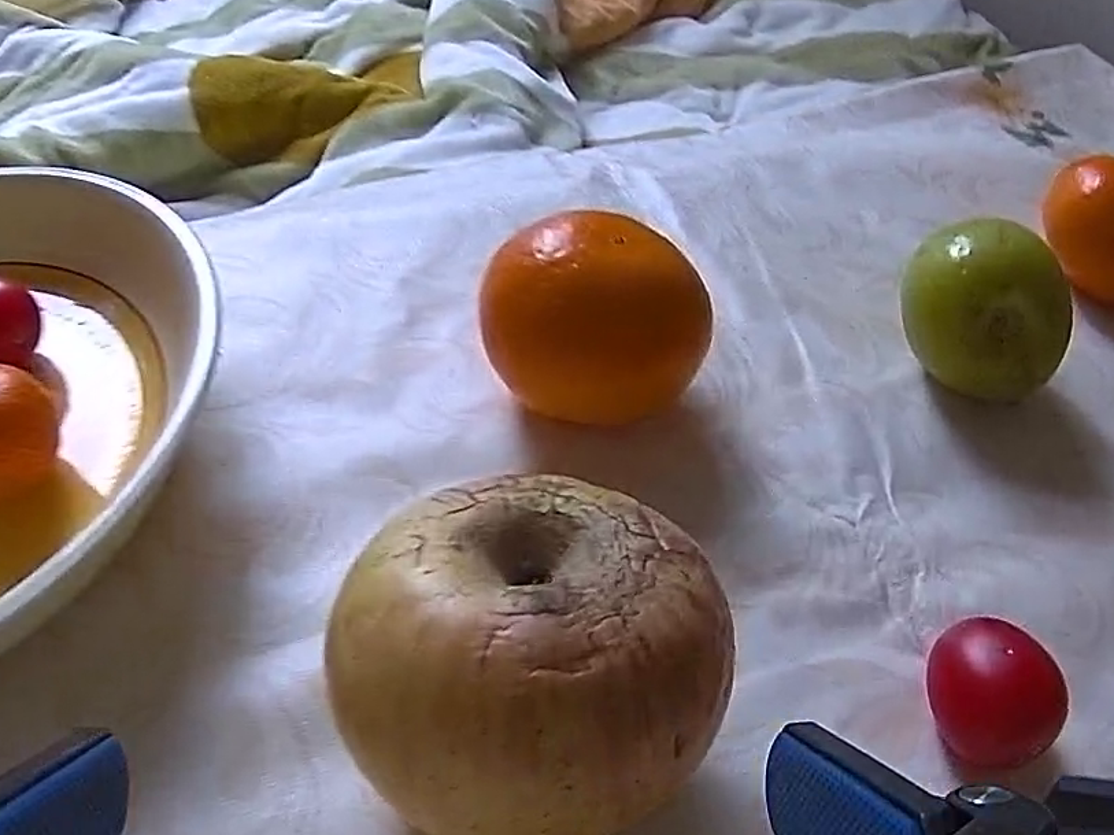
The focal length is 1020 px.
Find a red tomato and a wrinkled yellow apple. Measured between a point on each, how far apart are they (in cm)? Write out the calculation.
Red tomato: at (994, 691), depth ≈ 18.4 cm
Wrinkled yellow apple: at (526, 661), depth ≈ 15.0 cm
Difference in the image plane ≈ 10.0 cm
Depth difference = 18.4 − 15.0 = 3.4 cm
Straight-line distance = √(difference in the image plane² + depth difference²) = √(10.0² + 3.4²) = 10.6 cm
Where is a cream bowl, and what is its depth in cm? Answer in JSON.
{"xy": [170, 313], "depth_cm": 26.5}
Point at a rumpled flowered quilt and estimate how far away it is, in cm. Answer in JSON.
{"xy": [200, 11], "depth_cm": 87.0}
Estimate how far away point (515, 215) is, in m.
0.32
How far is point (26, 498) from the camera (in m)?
0.24
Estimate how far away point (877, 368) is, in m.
0.27
